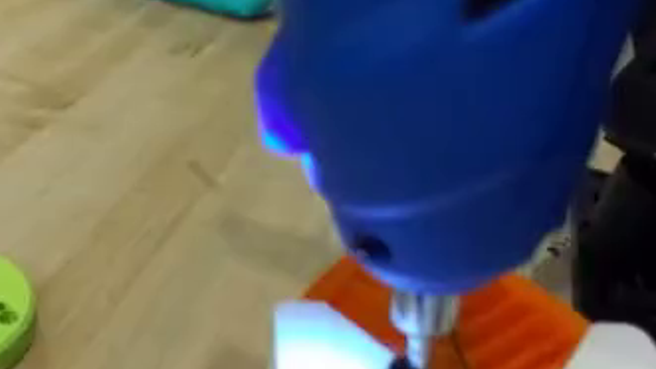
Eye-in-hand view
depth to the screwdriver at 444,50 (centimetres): 7.7
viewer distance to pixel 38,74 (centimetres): 54.0
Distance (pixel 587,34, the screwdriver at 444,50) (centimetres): 1.5
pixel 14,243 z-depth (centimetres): 38.5
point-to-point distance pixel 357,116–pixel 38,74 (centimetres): 51.4
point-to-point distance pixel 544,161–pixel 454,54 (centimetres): 2.0
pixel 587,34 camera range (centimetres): 7.9
